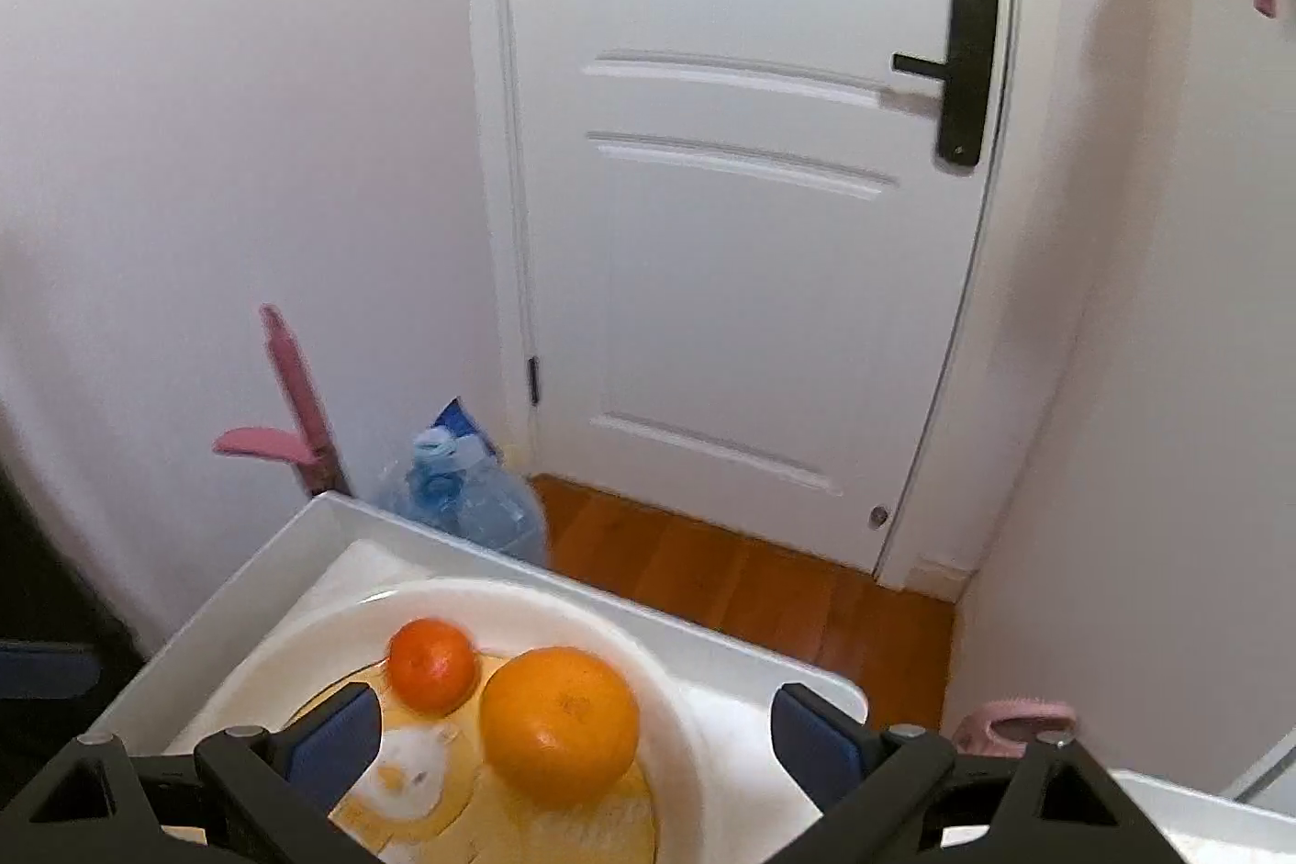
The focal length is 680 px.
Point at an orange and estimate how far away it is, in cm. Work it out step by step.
Location: (559, 718)
Opposite edges: (496, 671), (622, 776)
Span in pixels = sqrt((622 - 496)^2 + (776 - 671)^2) = 164 px
True span: about 5.8 cm
Distance = focal length * true span / span in pixels = 680 * 5.8 / 164 = 24.0 cm
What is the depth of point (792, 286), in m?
0.996
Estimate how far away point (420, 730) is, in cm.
26.7
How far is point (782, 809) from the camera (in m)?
0.241
